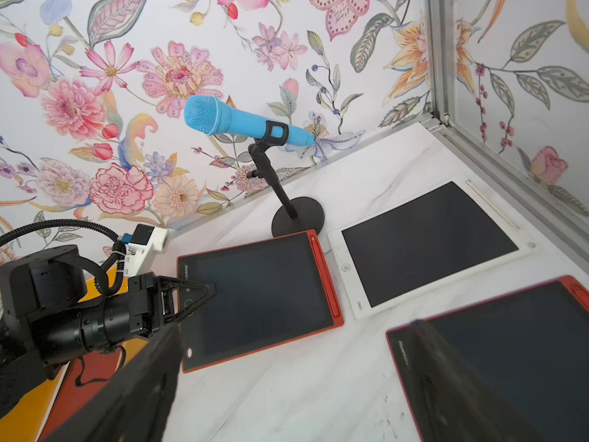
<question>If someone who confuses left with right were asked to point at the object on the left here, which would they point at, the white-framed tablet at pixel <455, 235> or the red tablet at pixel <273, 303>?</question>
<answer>the white-framed tablet</answer>
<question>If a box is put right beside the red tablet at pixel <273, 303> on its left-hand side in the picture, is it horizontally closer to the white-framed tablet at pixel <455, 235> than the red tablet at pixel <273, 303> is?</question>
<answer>no</answer>
